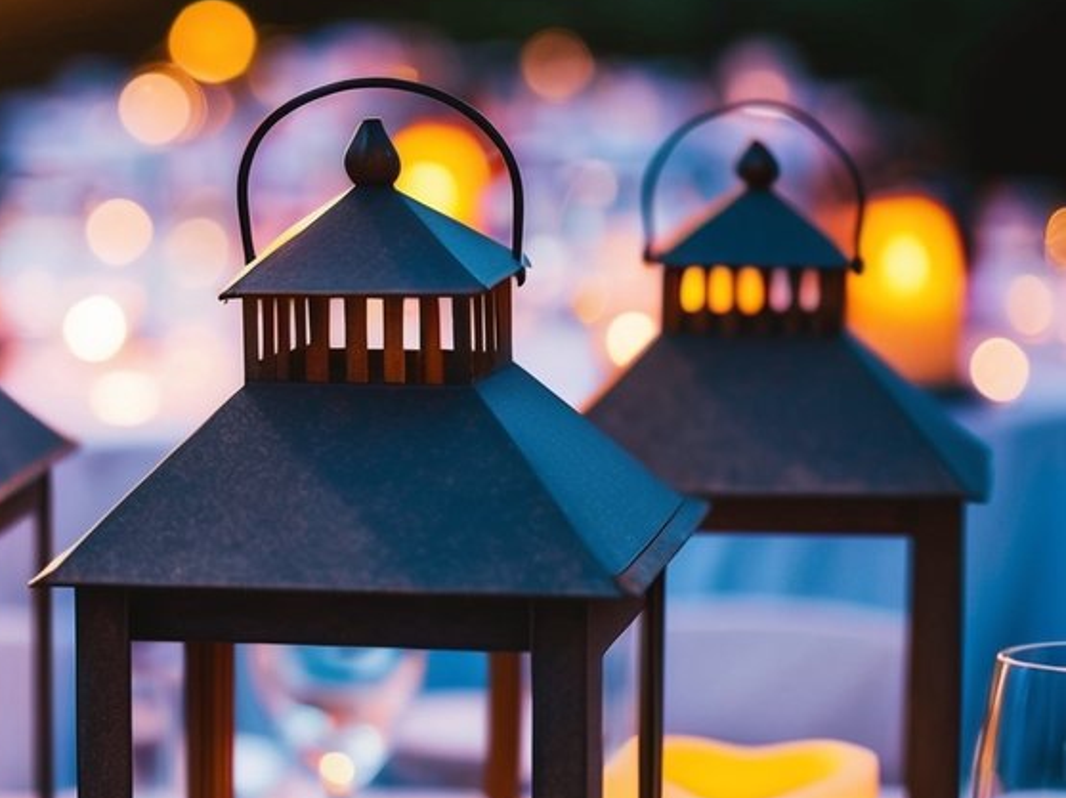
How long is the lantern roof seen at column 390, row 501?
About 15.3 cm.
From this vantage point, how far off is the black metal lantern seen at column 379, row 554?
About 102.7 cm from the camera.
